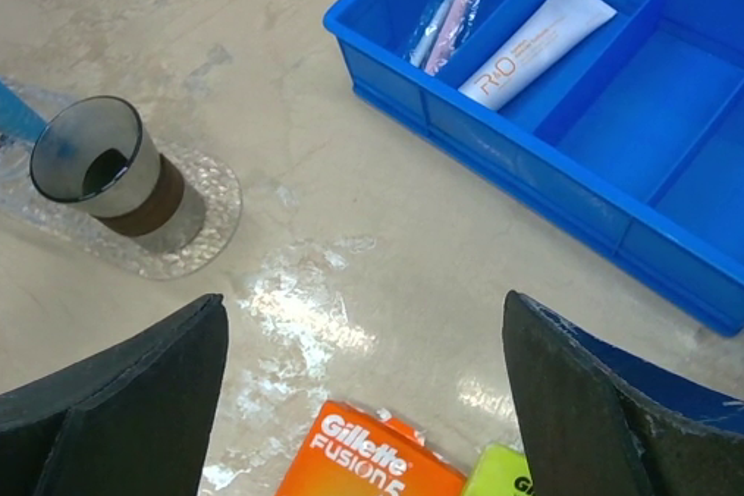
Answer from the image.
What's the approach-axis offset to the toothpaste seen at [573, 13] from the fingertips? No need to be exact. 35 centimetres.
Project the fingertip-to-blue bin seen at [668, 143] vector onto the approach axis: how long is it? No need to be exact. 23 centimetres along the approach axis.
What lateral offset separates the toothpaste seen at [573, 13] from the gripper's fingertips? No need to be exact. Approximately 16 centimetres to the right.
Where does the blue bin sit laterally compared with the fingertips? No need to be exact. 22 centimetres to the right, more or less.
